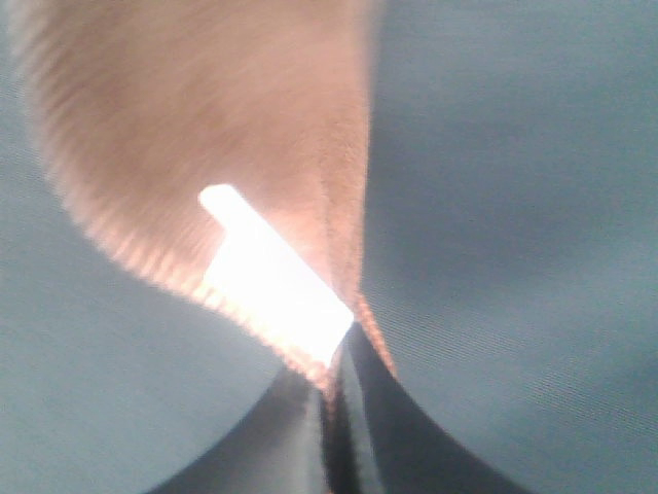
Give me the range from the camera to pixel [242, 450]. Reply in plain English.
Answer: From where the picture was taken, pixel [242, 450] is about 7 centimetres away.
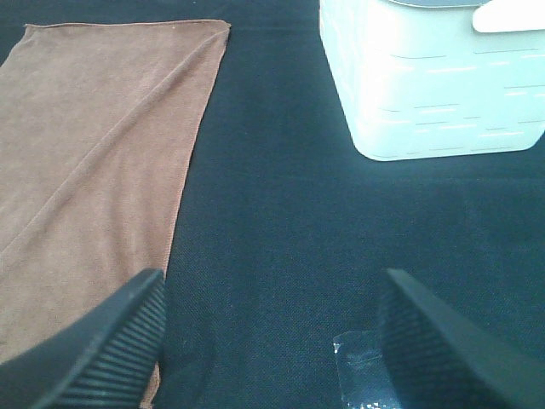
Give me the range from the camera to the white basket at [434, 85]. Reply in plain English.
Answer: From where the picture was taken, the white basket at [434, 85] is about 37 centimetres away.
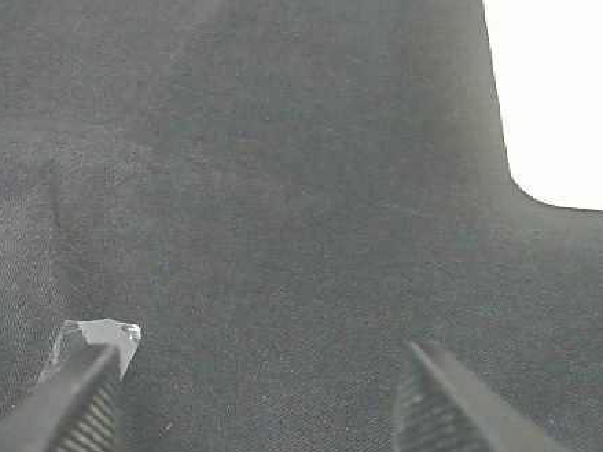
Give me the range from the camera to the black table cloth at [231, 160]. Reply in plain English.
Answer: From where the picture was taken, the black table cloth at [231, 160] is about 39 centimetres away.
